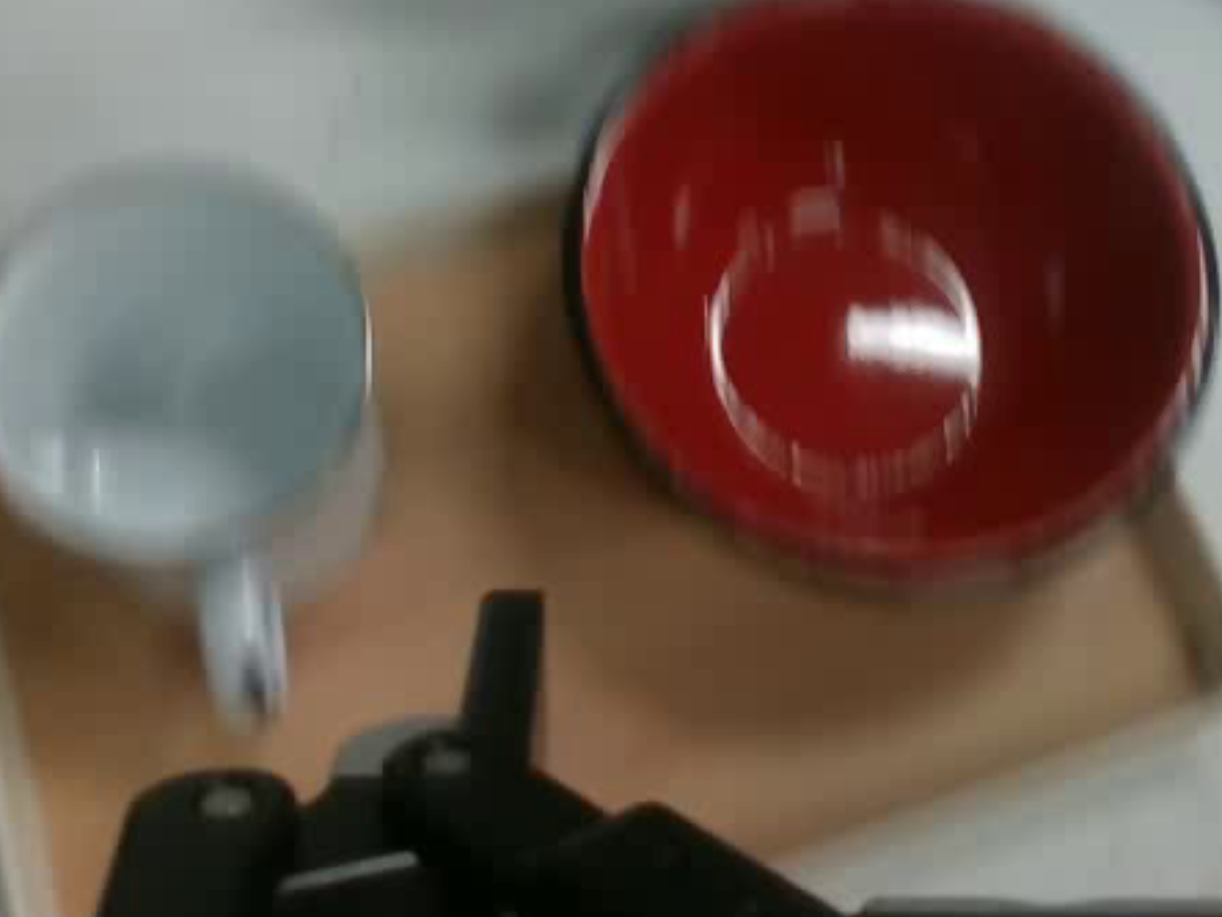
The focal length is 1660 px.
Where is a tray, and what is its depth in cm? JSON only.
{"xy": [573, 643], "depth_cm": 42.5}
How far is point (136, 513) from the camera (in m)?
0.349
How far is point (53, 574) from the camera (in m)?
0.425
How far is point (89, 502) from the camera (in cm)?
34.8
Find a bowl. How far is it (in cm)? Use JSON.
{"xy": [887, 268], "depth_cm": 45.6}
